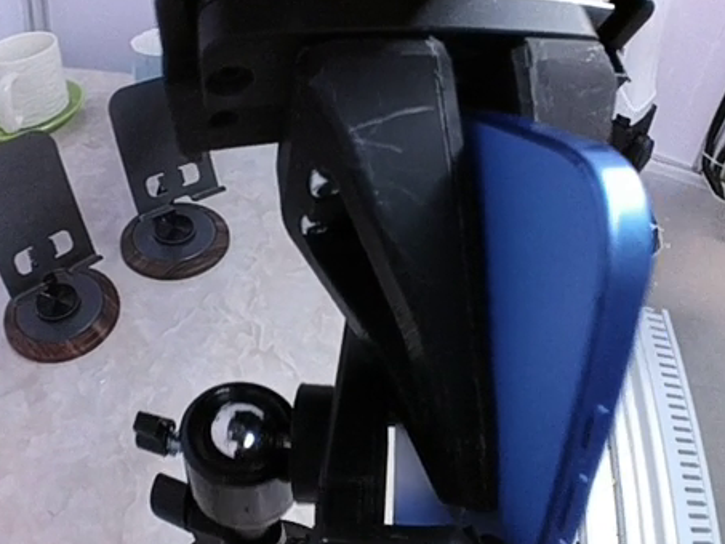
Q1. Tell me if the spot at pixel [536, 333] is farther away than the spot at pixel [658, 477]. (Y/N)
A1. N

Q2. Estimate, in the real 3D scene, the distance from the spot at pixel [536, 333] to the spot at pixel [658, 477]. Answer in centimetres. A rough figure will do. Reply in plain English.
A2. I get 36cm.

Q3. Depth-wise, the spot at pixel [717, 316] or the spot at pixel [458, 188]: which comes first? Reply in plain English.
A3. The spot at pixel [458, 188] is closer.

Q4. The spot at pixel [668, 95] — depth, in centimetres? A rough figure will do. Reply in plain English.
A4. Roughly 66cm.

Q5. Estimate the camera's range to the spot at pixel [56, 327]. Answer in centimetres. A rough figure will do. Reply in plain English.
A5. The spot at pixel [56, 327] sits about 37cm away.

